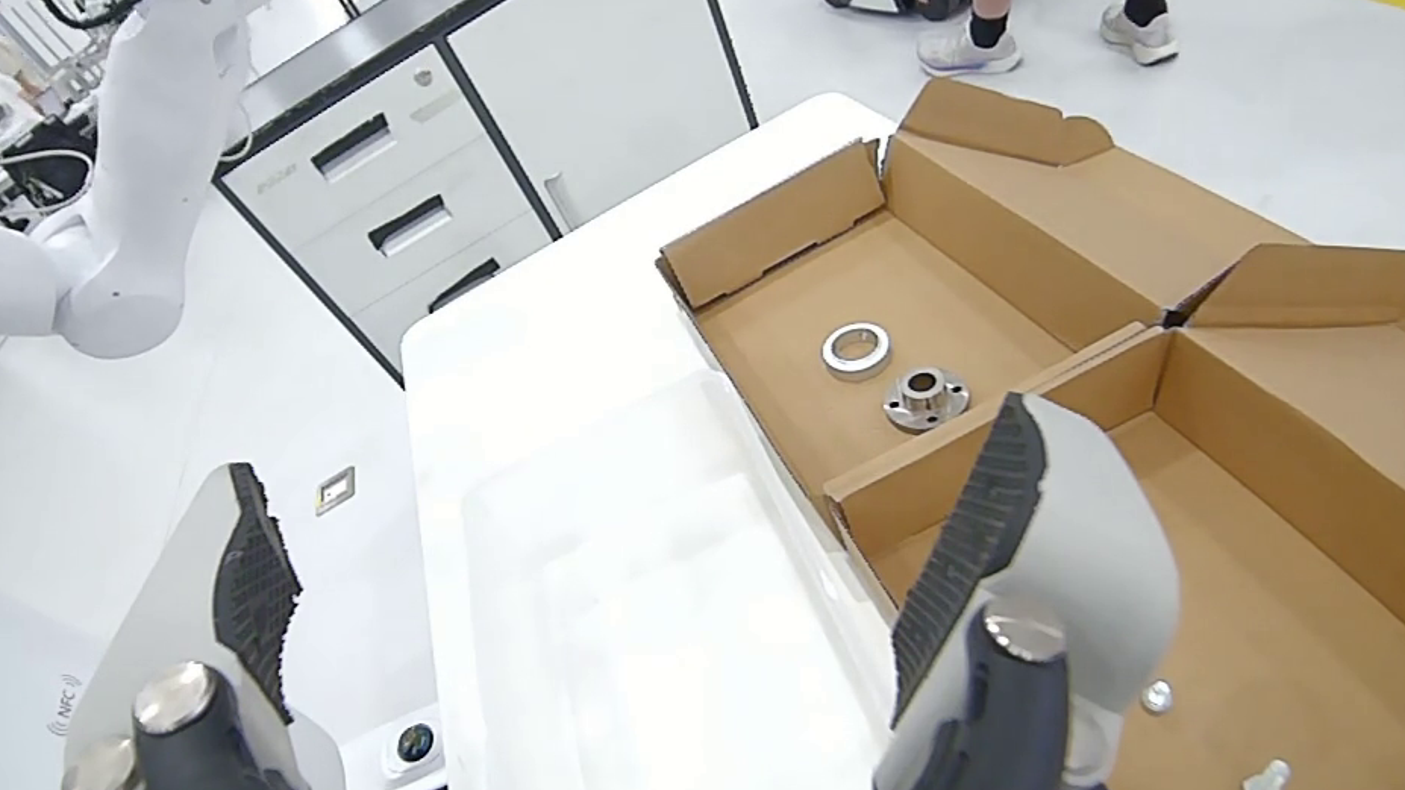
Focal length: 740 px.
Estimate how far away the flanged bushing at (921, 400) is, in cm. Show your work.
Real size ≈ 5.7 cm
Endpoints: (888, 419), (960, 379)
Size in pixels = √((960 − 888)² + (419 − 379)²) = 82 px
Distance = focal length × real size ÷ size in pixels = 740 × 5.7 ÷ 82 = 51.4 cm
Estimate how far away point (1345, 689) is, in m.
0.31
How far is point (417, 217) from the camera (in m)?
1.11
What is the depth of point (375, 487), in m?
1.80
